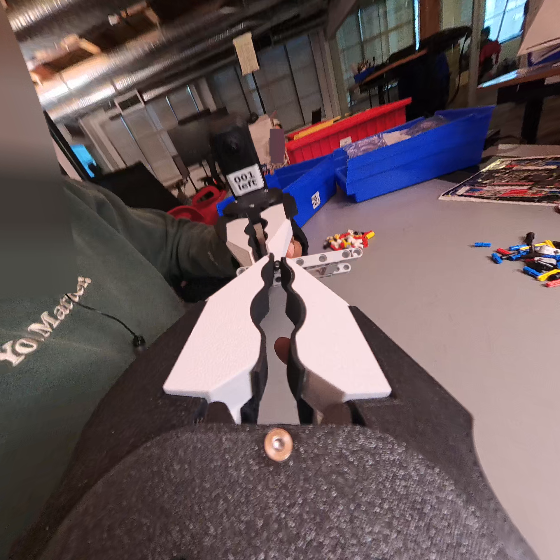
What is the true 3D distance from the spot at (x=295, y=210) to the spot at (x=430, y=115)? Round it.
4.0 metres.
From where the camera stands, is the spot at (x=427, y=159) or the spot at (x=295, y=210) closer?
The spot at (x=295, y=210).
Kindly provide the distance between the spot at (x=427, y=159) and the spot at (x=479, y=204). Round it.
0.2 metres.
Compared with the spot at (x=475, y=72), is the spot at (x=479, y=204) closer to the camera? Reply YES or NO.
YES.
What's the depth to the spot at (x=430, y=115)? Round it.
3.1 metres.
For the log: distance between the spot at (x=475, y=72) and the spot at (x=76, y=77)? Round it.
7.2 metres.
